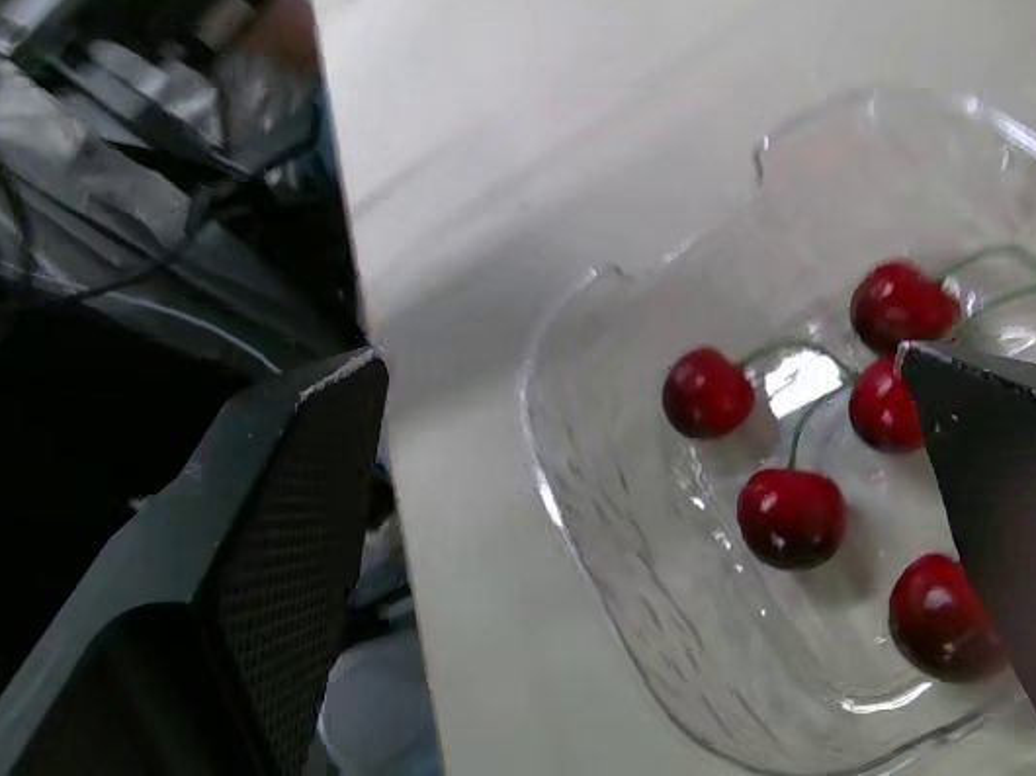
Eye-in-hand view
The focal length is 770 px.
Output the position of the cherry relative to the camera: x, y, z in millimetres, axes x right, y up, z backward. (64, -57, -222)
